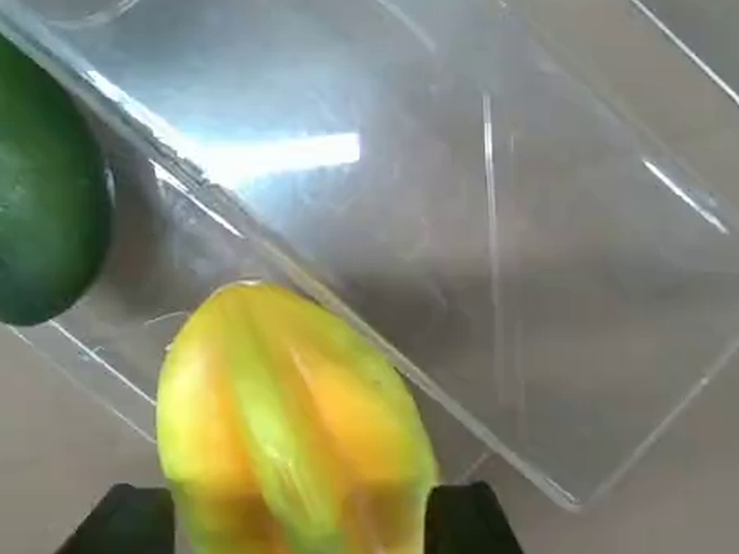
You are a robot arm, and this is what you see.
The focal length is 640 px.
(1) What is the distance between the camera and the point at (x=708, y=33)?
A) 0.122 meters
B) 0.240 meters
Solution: B) 0.240 meters
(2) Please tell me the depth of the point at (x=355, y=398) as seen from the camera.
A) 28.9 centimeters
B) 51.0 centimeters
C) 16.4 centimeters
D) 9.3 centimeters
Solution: C) 16.4 centimeters
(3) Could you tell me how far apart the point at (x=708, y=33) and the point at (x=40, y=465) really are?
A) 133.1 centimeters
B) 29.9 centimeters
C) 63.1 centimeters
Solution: B) 29.9 centimeters
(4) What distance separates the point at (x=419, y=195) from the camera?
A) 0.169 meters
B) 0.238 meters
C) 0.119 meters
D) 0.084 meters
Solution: B) 0.238 meters
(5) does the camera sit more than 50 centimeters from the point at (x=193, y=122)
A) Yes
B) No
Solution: B) No
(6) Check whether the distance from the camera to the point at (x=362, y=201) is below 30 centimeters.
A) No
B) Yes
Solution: B) Yes
